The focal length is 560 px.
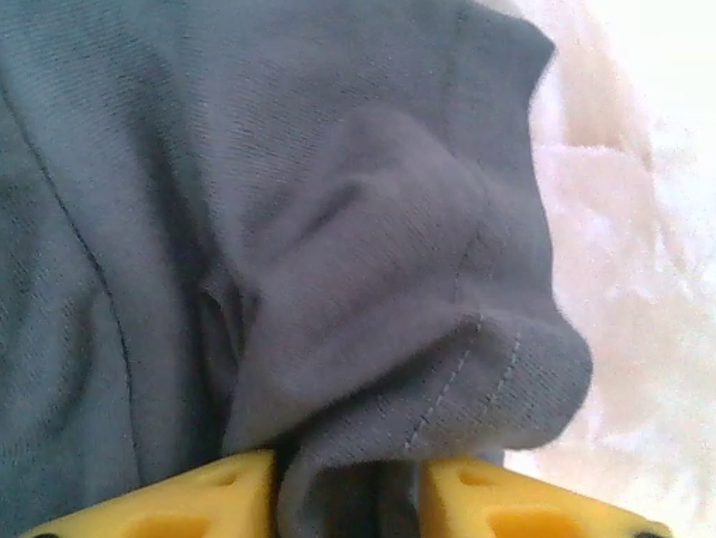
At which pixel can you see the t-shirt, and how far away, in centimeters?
(318, 206), 8.7 centimeters

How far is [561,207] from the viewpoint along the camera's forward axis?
135mm

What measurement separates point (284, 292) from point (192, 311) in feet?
0.072

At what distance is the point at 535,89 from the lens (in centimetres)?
11.8

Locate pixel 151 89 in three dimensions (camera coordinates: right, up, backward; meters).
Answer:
(-0.033, 0.029, -0.087)

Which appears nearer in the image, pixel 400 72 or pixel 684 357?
pixel 400 72

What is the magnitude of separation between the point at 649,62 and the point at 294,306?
123 mm

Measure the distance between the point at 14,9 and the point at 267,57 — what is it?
0.123ft

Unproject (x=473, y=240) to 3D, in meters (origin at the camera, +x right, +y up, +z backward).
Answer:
(0.018, 0.005, -0.088)

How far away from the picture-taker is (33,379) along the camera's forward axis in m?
0.080

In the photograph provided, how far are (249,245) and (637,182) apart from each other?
0.110 metres

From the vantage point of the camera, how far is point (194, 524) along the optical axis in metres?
0.070

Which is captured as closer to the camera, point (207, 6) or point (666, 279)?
point (207, 6)

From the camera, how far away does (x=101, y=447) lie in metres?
0.086

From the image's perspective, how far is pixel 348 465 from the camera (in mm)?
84

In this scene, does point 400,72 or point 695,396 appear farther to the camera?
point 695,396

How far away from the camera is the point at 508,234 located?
0.092 m

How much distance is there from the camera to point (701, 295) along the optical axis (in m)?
0.162
